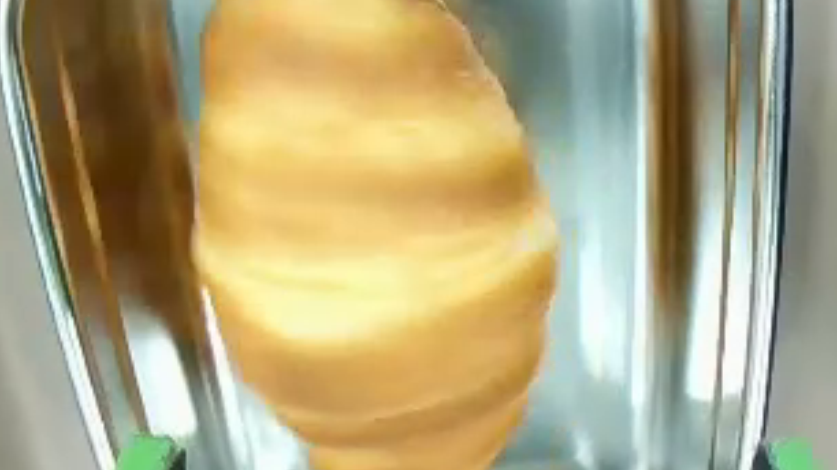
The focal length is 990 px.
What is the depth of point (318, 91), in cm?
16.5
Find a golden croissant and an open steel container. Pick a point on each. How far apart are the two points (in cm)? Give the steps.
Golden croissant: pixel (373, 252), depth: about 16.8 cm
Open steel container: pixel (709, 53), depth: about 17.8 cm
Gap in the image plane: about 7.0 cm
Depth gap = 17.8 - 16.8 = 1.0 cm
Distance = sqrt(gap in the image plane^2 + depth gap^2) = sqrt(7.0^2 + 1.0^2) = 7.1 cm
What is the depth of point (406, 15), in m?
0.168
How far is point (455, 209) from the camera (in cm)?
17.0
